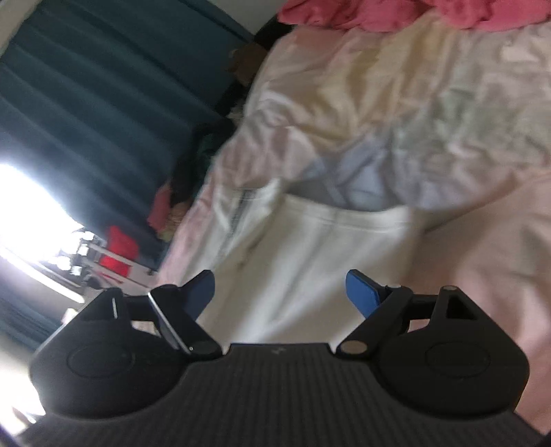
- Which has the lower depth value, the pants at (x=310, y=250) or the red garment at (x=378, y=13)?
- The pants
